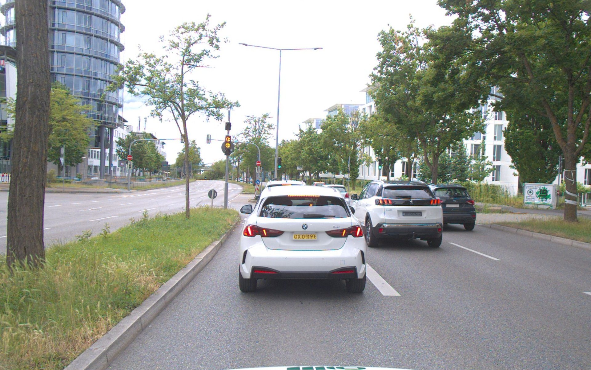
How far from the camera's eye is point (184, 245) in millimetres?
10144

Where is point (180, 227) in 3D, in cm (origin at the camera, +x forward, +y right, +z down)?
(1373, -331, 119)

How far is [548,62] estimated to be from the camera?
54.7ft

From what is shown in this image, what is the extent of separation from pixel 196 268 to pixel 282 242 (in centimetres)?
229

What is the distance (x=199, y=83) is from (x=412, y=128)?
22.2 m

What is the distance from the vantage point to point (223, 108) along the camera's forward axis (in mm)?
16044

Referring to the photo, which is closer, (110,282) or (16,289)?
(16,289)

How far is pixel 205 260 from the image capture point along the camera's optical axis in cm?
901

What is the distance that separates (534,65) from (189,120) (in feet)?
46.6

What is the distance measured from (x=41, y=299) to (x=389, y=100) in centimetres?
2830

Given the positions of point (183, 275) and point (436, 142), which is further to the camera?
point (436, 142)

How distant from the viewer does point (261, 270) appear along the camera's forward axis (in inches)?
255

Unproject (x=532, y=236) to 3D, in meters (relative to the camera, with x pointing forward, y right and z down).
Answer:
(15.08, 7.03, 1.57)

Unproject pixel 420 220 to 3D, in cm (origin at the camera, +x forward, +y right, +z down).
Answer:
(1104, 267, 82)

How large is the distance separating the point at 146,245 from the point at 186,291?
2.54m

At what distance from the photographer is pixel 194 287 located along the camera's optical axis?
7.31 meters

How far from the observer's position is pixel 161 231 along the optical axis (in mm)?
12682

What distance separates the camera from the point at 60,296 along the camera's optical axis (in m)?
5.34

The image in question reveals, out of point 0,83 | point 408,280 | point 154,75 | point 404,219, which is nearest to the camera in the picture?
point 408,280

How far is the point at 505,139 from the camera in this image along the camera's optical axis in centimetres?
3322

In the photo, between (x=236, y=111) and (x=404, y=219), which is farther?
(x=236, y=111)

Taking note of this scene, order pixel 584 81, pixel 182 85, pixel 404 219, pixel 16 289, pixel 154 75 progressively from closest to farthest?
pixel 16 289 → pixel 404 219 → pixel 154 75 → pixel 182 85 → pixel 584 81

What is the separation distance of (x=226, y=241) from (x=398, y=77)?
21173 millimetres
